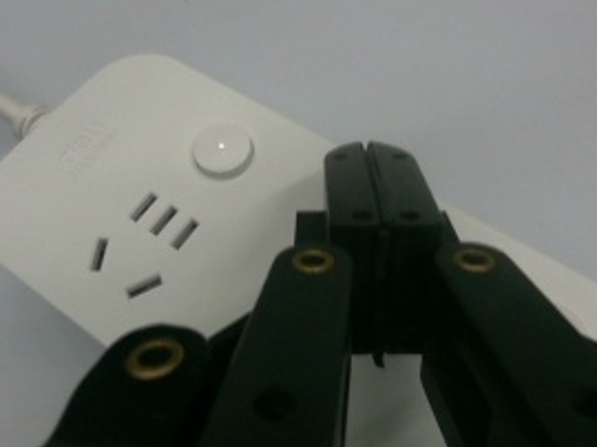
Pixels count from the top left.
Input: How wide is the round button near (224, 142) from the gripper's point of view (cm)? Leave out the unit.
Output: 1.4
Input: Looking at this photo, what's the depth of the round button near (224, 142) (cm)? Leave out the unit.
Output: 11.6
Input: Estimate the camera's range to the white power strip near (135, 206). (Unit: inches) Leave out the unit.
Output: 4.4
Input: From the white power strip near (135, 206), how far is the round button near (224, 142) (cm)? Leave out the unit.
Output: 2.5
